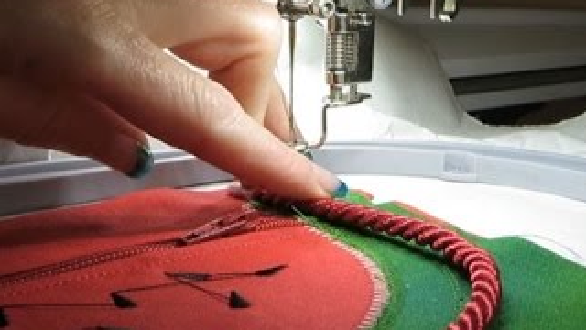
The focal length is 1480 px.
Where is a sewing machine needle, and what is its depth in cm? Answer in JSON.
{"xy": [292, 81], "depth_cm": 37.7}
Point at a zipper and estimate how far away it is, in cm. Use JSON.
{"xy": [96, 259], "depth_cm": 33.8}
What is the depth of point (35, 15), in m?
0.304
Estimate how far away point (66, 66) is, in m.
0.310
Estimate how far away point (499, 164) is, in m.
0.412
